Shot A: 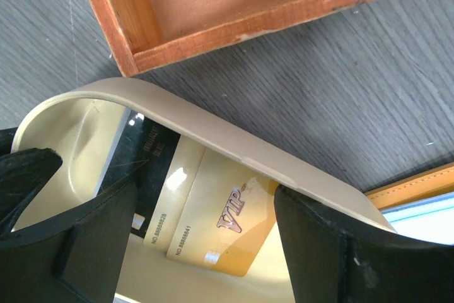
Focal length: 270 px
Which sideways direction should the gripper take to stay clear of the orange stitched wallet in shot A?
left
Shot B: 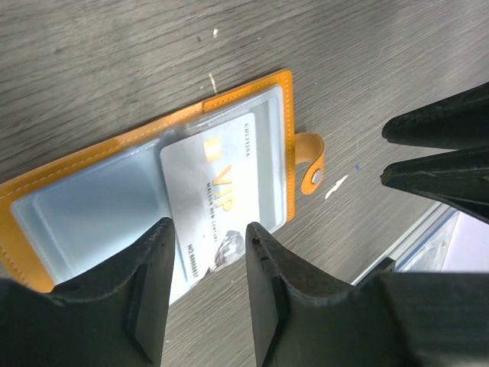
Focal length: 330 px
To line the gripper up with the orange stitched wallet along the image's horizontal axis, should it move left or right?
left
